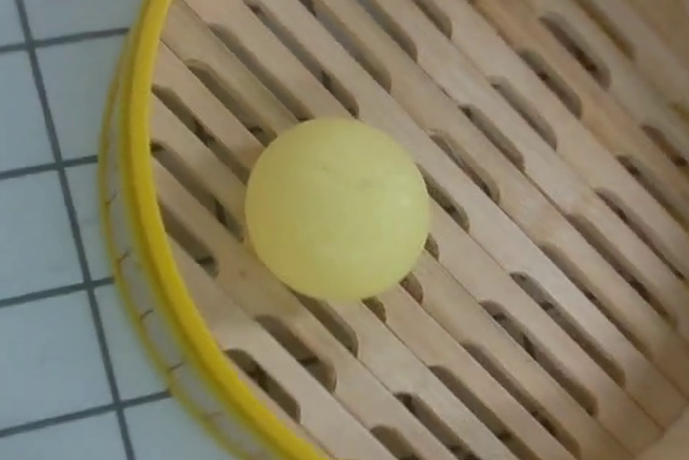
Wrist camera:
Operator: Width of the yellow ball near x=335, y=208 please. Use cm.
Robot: My estimate is 5.4 cm.
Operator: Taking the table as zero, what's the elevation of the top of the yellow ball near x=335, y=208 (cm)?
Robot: It reaches 6.7 cm.
